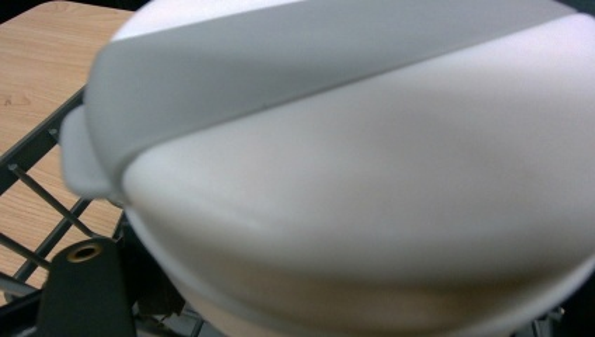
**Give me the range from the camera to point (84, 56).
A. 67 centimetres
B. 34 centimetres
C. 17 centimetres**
B

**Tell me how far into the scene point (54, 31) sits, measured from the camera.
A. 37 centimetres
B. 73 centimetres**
A

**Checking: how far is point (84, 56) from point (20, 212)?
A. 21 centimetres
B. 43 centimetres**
A

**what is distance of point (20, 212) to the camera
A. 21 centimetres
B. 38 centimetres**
A

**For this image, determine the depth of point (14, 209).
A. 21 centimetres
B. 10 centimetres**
A

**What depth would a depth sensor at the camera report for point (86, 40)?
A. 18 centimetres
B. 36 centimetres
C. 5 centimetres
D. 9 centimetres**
B

